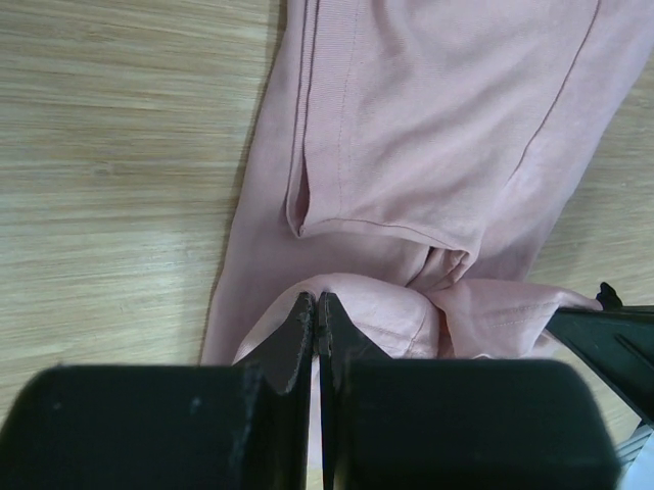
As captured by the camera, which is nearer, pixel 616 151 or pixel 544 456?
pixel 544 456

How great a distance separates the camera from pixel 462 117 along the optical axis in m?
0.197

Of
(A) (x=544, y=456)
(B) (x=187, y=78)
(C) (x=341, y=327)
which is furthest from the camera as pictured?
(B) (x=187, y=78)

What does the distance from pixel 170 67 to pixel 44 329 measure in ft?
0.392

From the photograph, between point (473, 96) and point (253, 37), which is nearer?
point (253, 37)

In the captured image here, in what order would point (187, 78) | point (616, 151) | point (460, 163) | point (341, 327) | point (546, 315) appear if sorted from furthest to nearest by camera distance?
point (616, 151) > point (546, 315) > point (460, 163) > point (187, 78) > point (341, 327)

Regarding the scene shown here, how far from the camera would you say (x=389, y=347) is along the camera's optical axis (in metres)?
0.201

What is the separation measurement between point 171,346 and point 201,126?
0.108m

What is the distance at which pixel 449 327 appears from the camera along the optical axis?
21.8 centimetres

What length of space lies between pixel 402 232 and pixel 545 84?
4.37 inches

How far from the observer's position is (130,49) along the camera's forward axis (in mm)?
139

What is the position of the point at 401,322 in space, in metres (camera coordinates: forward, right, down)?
(0.200, 0.036, 0.037)

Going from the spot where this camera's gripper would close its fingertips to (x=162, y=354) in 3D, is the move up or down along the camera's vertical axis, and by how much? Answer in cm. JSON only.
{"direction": "down", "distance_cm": 3.5}

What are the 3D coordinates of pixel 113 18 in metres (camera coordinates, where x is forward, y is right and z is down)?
(0.133, -0.072, -0.077)

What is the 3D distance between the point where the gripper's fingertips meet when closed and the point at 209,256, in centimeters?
6.4

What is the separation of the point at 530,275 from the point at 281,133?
0.763 ft

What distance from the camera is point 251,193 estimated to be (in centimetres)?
17.6

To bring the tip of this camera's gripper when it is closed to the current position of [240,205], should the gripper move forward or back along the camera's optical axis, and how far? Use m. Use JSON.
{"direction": "forward", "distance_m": 0.028}

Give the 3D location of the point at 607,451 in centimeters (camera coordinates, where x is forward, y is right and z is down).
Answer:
(2.9, 2.1, 1.5)

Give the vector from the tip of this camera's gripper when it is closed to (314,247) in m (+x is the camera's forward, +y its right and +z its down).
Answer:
(0.053, -0.004, -0.018)

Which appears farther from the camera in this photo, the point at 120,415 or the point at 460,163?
the point at 460,163

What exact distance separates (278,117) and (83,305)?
0.377 feet

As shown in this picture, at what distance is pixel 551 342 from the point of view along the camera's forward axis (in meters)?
0.245

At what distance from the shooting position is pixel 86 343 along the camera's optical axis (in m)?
0.177

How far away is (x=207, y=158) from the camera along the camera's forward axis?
16.6cm

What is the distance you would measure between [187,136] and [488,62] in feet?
0.479

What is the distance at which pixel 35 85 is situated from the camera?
0.132 meters
